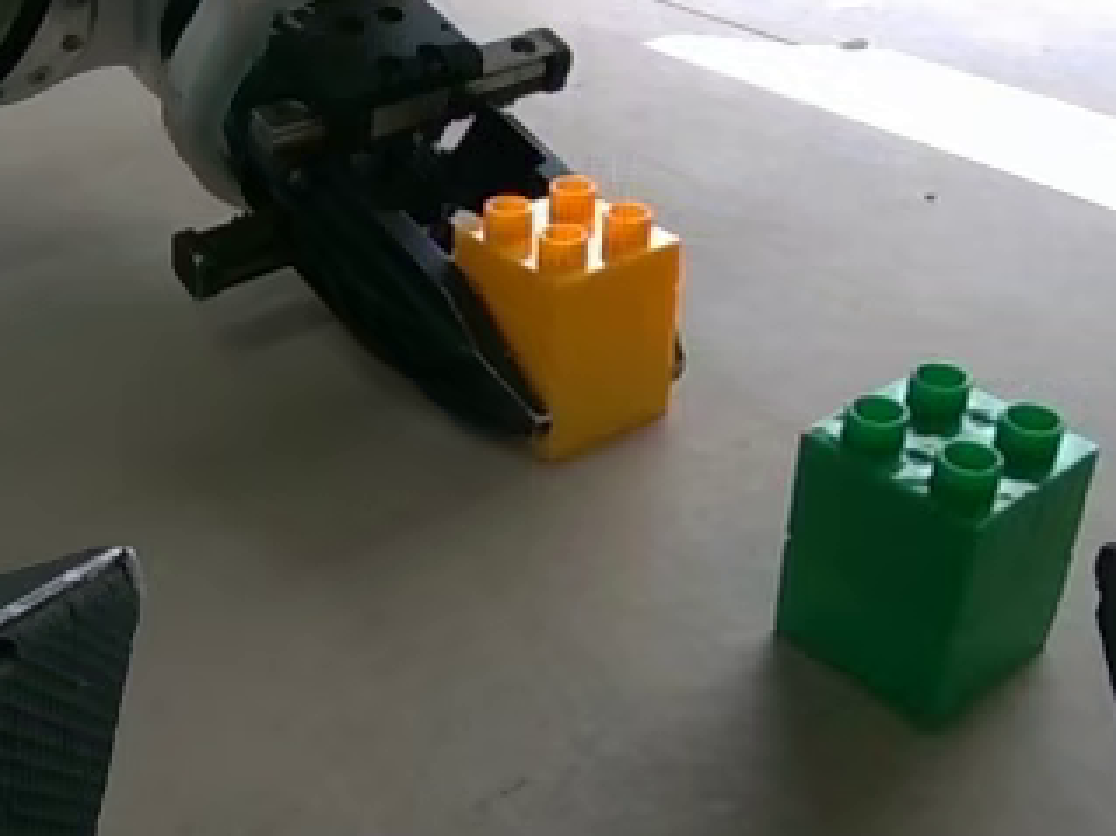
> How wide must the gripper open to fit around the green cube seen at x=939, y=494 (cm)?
4.2 cm
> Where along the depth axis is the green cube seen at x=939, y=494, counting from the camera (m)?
0.189 m
